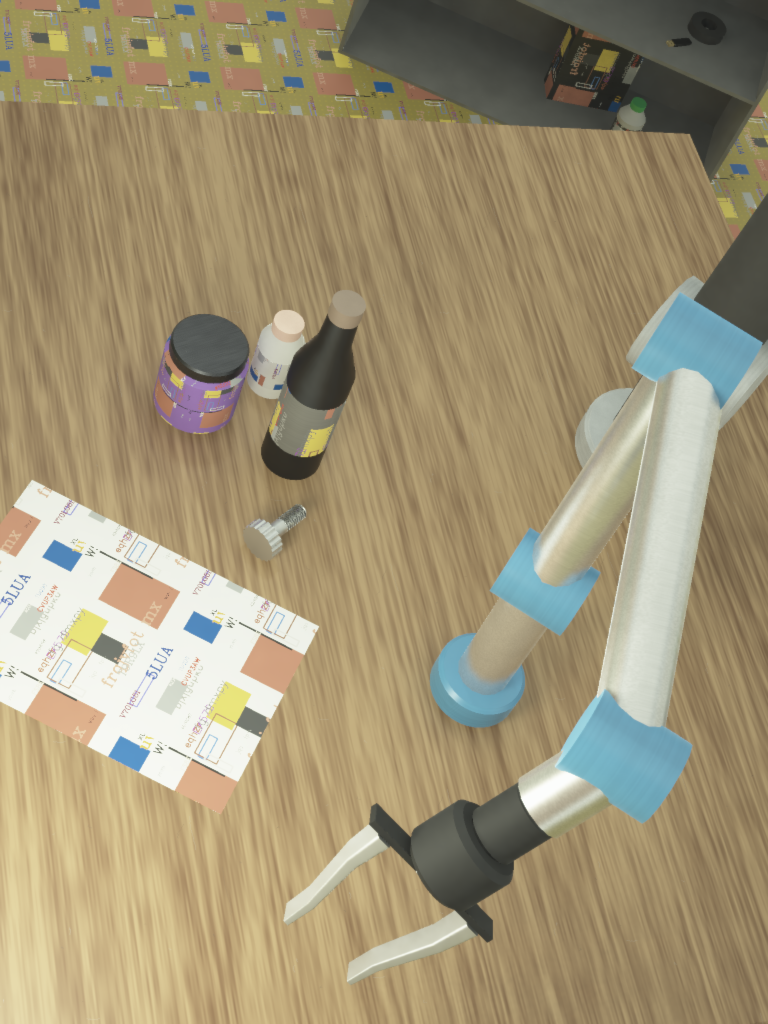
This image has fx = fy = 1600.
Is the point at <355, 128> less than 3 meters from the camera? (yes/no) Yes.
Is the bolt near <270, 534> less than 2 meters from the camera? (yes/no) Yes.
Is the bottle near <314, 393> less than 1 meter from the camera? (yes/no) No.
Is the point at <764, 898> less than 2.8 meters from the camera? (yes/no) Yes.
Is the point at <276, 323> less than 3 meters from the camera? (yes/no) Yes.
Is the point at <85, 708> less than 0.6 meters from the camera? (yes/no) No.
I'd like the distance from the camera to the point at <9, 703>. 1.35 meters.
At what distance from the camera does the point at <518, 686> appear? 1.45 meters.
